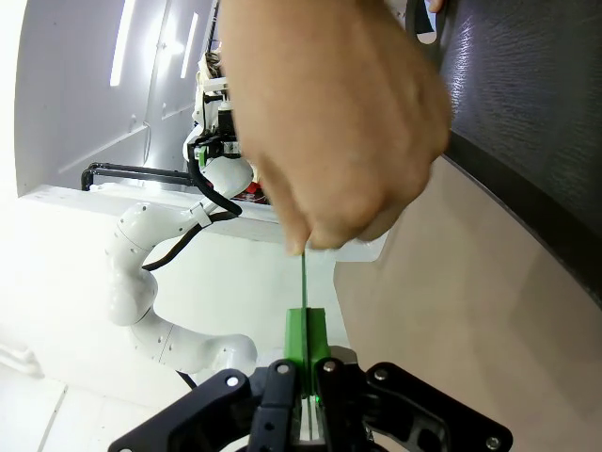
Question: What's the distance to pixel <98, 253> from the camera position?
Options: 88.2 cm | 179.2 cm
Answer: 179.2 cm

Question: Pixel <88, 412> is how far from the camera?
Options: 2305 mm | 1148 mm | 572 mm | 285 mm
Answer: 2305 mm

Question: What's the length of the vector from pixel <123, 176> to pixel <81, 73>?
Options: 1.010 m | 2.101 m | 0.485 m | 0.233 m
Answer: 1.010 m

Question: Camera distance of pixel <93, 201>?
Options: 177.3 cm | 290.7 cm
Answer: 177.3 cm

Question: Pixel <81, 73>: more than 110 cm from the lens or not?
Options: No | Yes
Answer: Yes

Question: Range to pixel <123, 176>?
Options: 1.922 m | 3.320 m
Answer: 1.922 m

